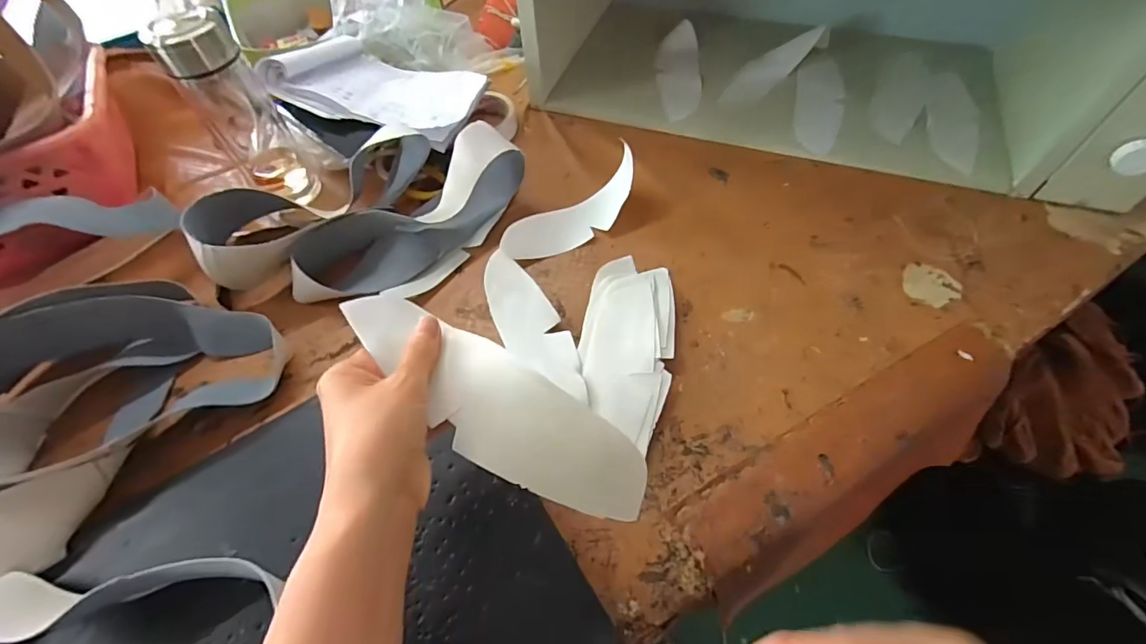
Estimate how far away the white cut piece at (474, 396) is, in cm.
31.9
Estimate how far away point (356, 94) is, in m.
0.567
